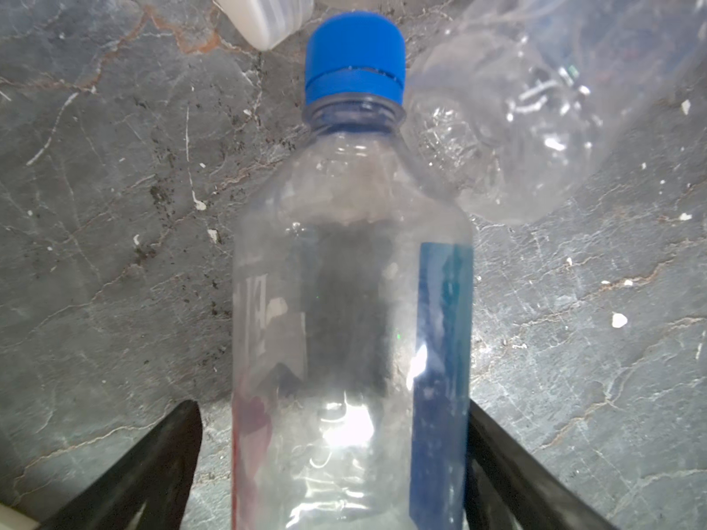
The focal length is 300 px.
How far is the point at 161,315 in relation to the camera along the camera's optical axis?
11.6cm

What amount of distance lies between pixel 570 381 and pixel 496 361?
3.8 centimetres

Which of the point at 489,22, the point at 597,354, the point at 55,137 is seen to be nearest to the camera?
the point at 55,137

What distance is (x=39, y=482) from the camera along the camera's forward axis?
0.114m

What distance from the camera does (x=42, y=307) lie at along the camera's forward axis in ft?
0.354

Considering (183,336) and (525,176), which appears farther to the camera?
(525,176)

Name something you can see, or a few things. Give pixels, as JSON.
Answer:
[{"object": "blue-capped bottle", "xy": [352, 298]}]

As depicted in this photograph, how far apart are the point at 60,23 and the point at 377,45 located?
12.6 cm

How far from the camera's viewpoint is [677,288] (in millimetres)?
157

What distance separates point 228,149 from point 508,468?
130 millimetres

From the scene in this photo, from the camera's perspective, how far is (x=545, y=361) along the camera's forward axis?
0.148m

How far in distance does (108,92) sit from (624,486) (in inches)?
11.20

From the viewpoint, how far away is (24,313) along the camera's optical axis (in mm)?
107

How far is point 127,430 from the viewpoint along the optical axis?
0.387 feet

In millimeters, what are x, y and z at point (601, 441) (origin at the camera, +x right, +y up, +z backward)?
(117, -78, -157)

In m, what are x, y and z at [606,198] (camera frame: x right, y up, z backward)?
(0.115, 0.029, -0.146)

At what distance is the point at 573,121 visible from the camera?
14.0 cm

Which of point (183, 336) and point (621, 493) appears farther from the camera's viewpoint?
point (621, 493)
